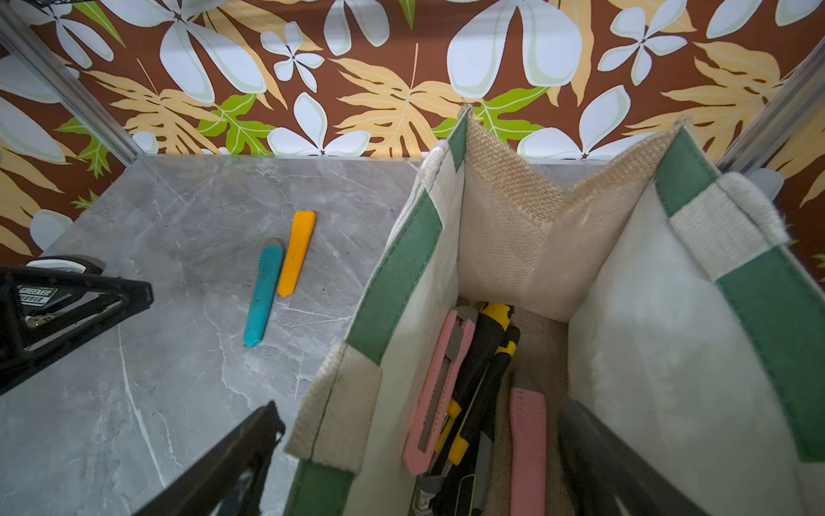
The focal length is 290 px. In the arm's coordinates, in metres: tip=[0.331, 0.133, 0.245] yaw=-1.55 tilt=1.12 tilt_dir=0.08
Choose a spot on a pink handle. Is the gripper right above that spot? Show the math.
Pink handle: at (528, 411)
Where the gripper would land: (437, 468)
Error right in the image ~ 0.092 m
Error up in the image ~ 0.046 m
Image right, in the arm's axes = (cos(yaw), sin(yaw)) = (cos(-1.55), sin(-1.55)) = (0.021, -1.000)
Image up, in the arm's axes = (-sin(yaw), cos(yaw)) = (1.000, 0.021)
Move = error right * image right + error up * image up = 0.092 * (0.021, -1.000) + 0.046 * (1.000, 0.021) = (0.048, -0.091) m
New position = tip + move = (0.331, 0.133) + (0.048, -0.091) = (0.379, 0.042) m
Distance to move = sqrt(0.048**2 + (-0.091)**2) = 0.103 m
Lined up (within 0.02 m)? 0.103 >= 0.02, so no
